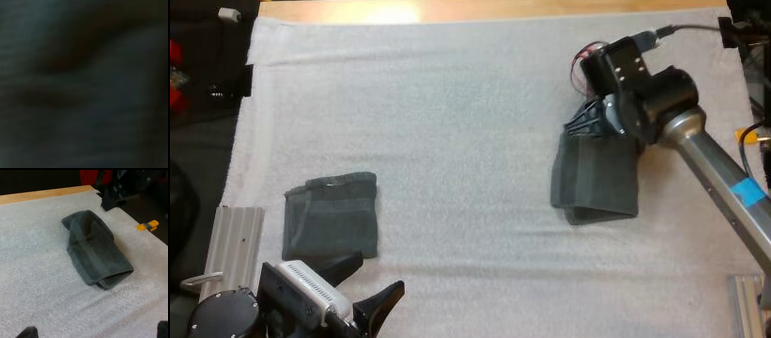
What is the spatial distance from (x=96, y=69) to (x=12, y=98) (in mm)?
28

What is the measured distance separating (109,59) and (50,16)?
0.024 meters

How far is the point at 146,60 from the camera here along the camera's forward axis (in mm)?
167

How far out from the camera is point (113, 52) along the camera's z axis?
6.51 inches

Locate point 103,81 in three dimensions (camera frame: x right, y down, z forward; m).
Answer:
(0.006, -0.001, 0.162)

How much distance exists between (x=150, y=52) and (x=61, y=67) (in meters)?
0.031

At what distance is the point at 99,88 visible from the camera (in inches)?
6.34

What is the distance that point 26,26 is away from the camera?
16.2 centimetres

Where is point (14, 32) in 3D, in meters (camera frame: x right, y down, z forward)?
(-0.023, -0.017, 0.162)

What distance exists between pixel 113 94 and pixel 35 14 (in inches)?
1.43

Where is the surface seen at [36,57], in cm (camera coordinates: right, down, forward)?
(-1.5, -0.8, 15.9)

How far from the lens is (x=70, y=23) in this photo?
0.530ft

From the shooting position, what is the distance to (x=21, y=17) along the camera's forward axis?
163 millimetres

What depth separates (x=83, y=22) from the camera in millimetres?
163

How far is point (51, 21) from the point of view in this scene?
0.160 meters

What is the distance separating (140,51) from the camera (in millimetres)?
167

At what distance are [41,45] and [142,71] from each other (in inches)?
1.35

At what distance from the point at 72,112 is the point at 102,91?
1.2 cm
